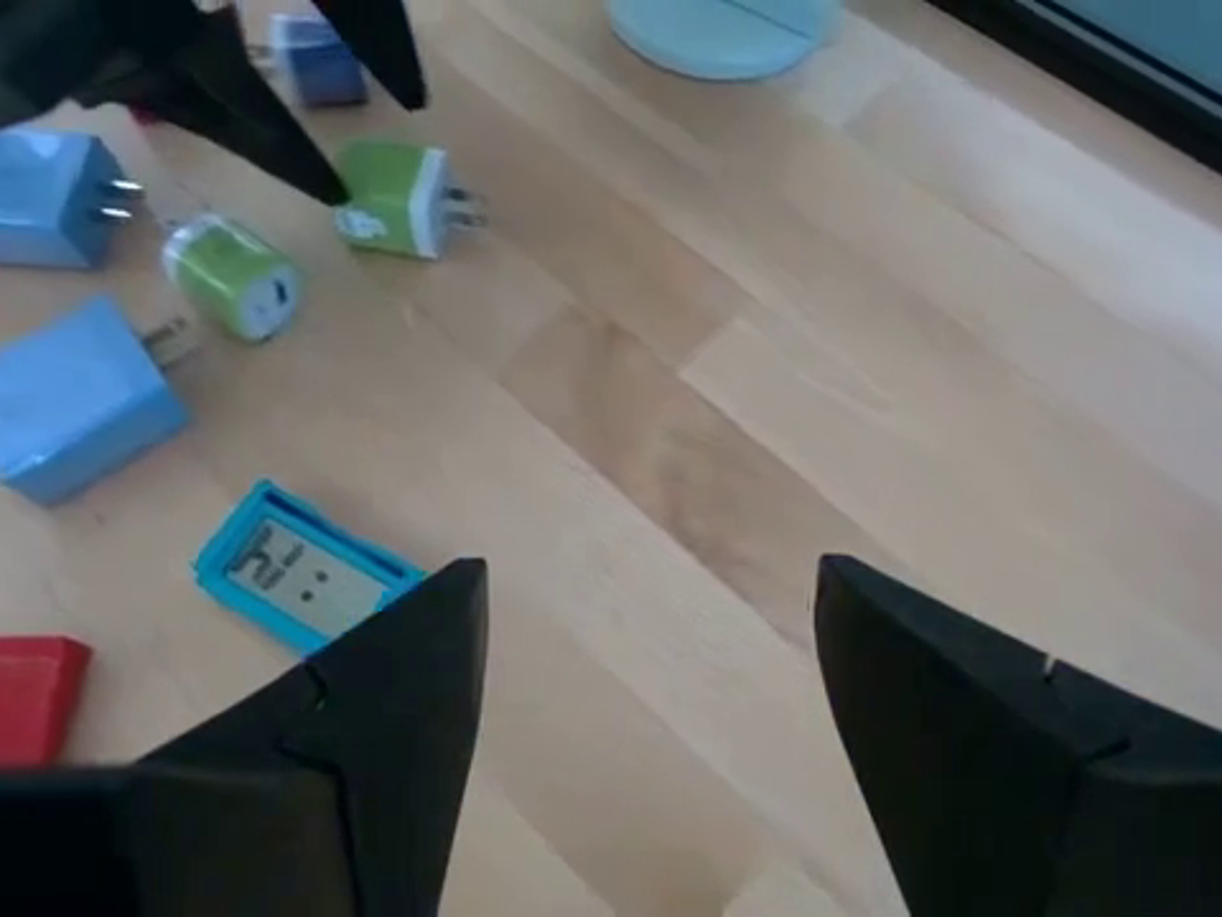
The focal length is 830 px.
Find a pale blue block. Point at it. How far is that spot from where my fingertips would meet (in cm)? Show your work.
Where the fingertips would meet: at (662, 594), depth ≈ 10.9 cm
Pale blue block: at (67, 403), depth ≈ 25.8 cm
Ahead = object depth - fingertip depth = 25.8 - 10.9 = 14.9 cm
Right of the fingertips ≈ -17.2 cm
Down from the fingertips ≈ -3.4 cm
Straight-line distance = √(ahead² + right² + down²) = √(14.9² + (-17.2)² + (-3.4)²) = 23.0 cm
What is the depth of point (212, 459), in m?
0.279
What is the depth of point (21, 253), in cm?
30.0
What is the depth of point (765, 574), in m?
0.268
